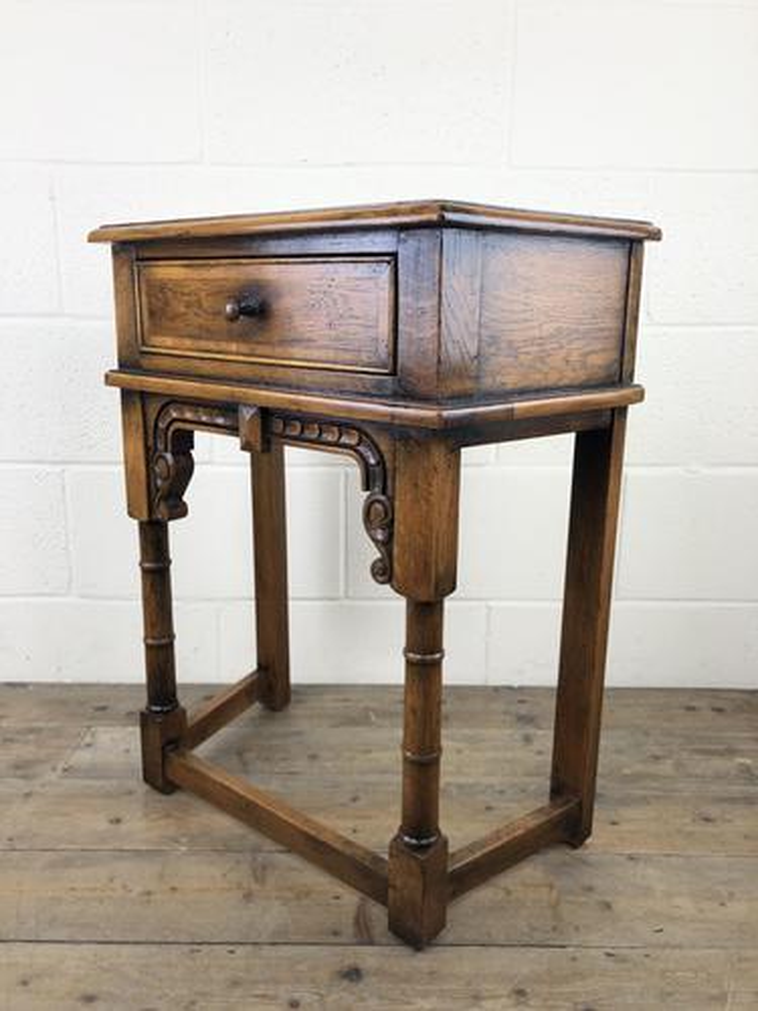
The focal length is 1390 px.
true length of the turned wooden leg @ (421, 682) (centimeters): 49
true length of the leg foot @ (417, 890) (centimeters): 10
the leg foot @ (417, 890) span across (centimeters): 6
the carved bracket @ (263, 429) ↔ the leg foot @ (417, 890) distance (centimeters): 49
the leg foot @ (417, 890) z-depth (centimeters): 139
